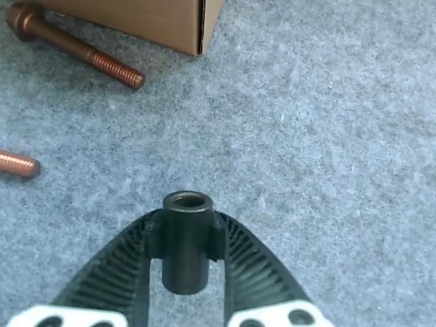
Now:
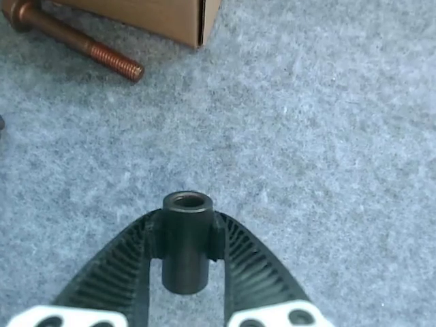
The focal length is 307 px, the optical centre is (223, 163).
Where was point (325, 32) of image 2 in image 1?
[322, 41]
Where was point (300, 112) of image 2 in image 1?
[298, 119]
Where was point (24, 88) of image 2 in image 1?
[27, 96]
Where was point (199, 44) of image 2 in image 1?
[199, 53]
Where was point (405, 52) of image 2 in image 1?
[400, 61]
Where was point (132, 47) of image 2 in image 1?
[133, 56]
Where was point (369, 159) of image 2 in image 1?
[365, 164]
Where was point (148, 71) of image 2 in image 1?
[149, 79]
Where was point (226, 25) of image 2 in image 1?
[225, 35]
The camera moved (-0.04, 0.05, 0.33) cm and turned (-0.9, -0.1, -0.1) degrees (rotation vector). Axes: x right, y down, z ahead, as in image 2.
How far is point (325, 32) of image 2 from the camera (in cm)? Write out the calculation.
Same point in image 1: (322, 41)
Lens distortion: small
Without the rotation = (322, 41) rotated by (0.9, 0.1, 0.1) degrees = (323, 35)
Shift in y = 35 - 32 = 3 px, too small to triangulate
Estimated depth ≈ 16.9 cm
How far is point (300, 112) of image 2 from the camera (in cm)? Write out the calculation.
Same point in image 1: (298, 119)
Lens distortion: small
Without the rotation = (298, 119) rotated by (0.9, 0.1, 0.1) degrees = (299, 114)
Shift in y = 114 - 112 = 2 px, too small to triangulate
Estimated depth ≈ 15.9 cm
